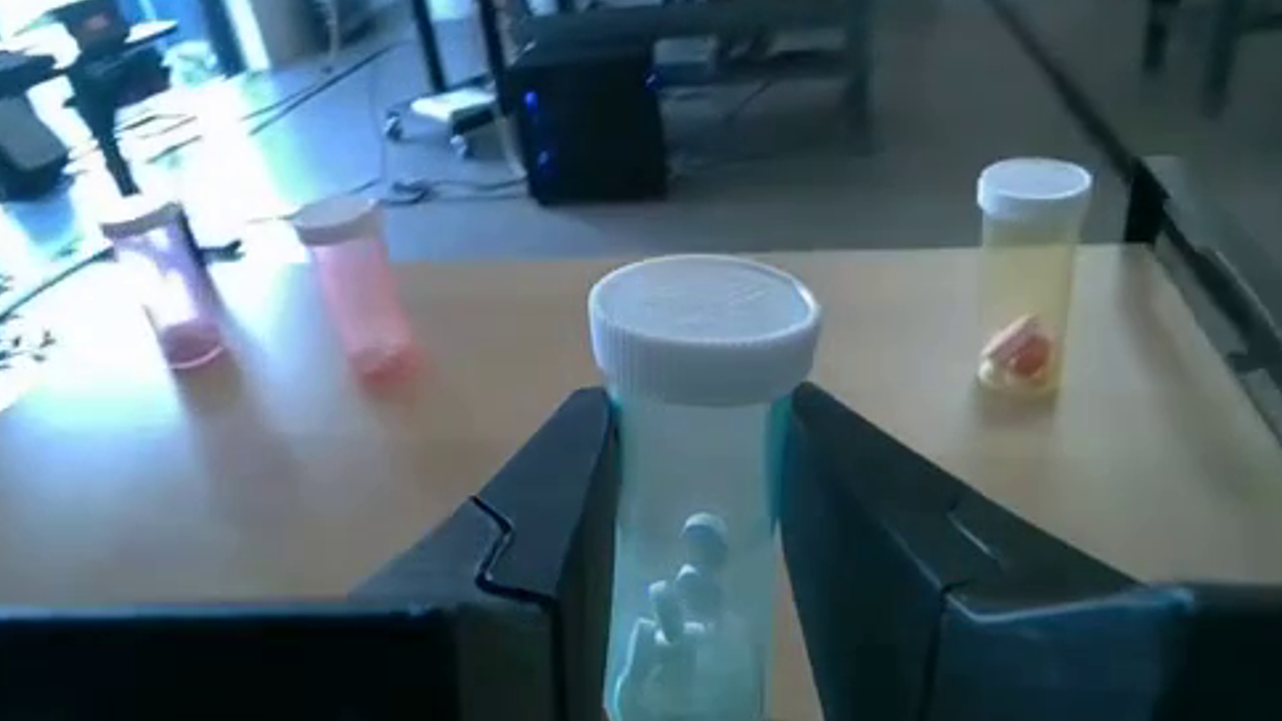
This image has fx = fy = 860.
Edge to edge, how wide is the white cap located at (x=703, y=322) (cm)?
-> 2.5 centimetres.
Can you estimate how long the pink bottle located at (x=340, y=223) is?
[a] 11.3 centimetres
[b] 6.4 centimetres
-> [b] 6.4 centimetres
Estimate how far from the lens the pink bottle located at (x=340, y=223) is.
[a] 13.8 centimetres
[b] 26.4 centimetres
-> [b] 26.4 centimetres
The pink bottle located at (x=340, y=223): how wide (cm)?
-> 2.3 centimetres.
